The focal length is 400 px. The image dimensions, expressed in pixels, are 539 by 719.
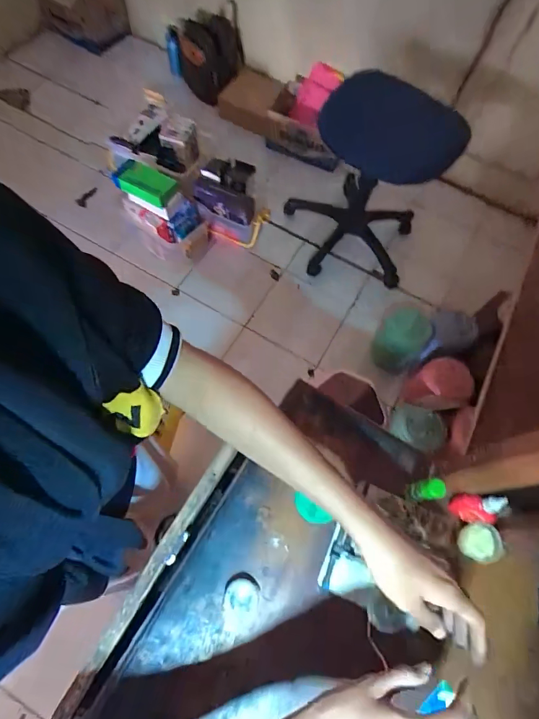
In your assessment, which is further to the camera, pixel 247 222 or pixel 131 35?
pixel 131 35

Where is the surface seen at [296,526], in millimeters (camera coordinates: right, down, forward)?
(32, 197, 474)

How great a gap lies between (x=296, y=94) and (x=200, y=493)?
1.64 m

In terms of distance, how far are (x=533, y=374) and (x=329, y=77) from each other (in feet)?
4.29

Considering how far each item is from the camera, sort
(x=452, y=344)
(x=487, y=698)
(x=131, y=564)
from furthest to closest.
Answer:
1. (x=452, y=344)
2. (x=131, y=564)
3. (x=487, y=698)

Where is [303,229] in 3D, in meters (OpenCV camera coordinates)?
(0.127, -0.489, 1.509)

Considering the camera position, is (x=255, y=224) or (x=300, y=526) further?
(x=255, y=224)

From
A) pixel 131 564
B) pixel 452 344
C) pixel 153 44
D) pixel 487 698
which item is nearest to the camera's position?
pixel 487 698

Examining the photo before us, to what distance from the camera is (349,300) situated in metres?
1.50

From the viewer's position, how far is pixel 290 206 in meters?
1.51

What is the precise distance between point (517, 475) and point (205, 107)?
1.83 meters

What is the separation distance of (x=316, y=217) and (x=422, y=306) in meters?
0.51

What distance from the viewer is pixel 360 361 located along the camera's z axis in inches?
56.47

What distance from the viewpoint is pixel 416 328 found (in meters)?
1.43

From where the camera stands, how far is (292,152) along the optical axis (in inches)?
62.62

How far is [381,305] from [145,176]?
3.007 feet

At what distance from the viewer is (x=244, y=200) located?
132.7cm

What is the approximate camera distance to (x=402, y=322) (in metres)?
1.46

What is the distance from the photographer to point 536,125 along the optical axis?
128.3cm

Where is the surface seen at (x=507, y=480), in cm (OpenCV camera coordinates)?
(23.3, 11.8, 39.4)

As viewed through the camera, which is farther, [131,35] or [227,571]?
[131,35]

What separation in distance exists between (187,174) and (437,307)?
0.99 meters

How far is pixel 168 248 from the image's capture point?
4.524 ft
